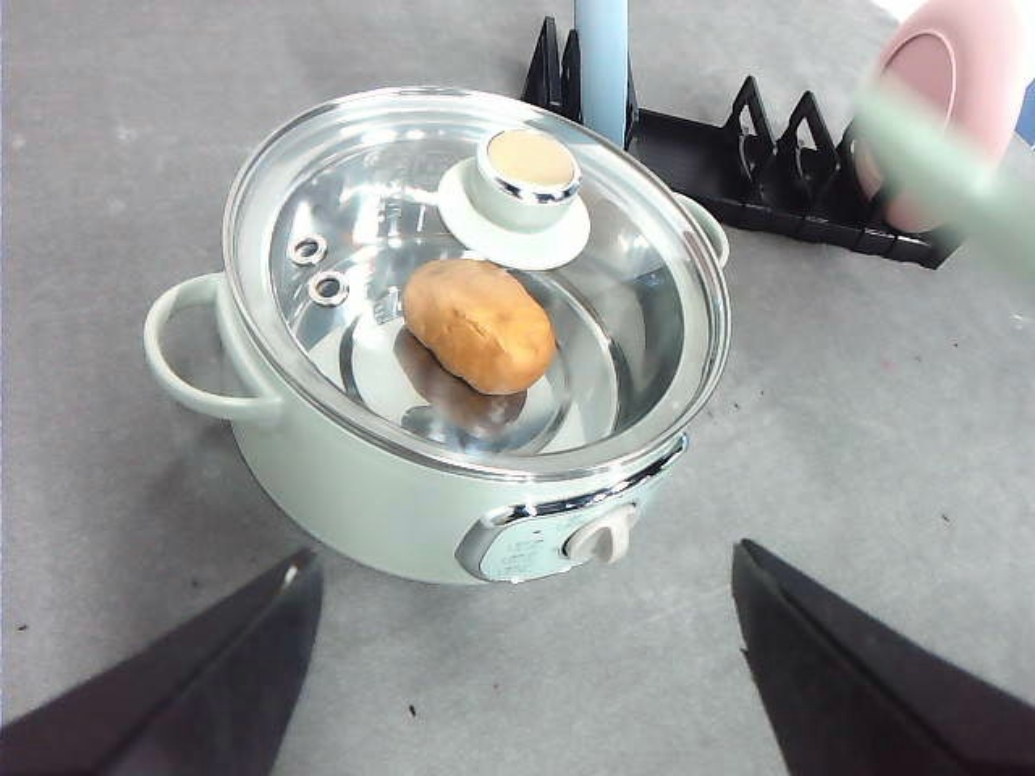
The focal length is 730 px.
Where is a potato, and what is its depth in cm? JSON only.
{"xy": [469, 311], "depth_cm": 38.2}
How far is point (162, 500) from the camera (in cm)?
38.6
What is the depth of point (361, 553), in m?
0.36
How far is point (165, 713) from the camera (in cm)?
7.9
